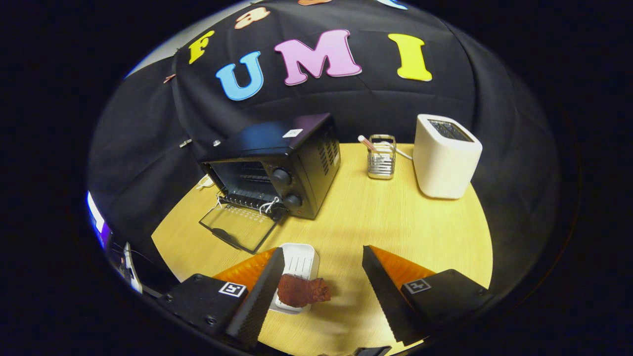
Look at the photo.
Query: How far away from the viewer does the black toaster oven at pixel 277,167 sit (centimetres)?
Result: 27.4 centimeters
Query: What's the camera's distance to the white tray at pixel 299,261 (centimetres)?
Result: 24.7 centimeters
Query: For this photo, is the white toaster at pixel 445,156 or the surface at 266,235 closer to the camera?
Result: The white toaster at pixel 445,156
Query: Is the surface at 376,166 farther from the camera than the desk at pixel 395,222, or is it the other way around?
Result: The surface at 376,166
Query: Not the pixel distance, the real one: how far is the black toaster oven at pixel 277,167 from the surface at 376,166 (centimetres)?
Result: 26.9 centimeters
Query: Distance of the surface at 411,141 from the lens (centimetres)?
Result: 65.9 centimeters
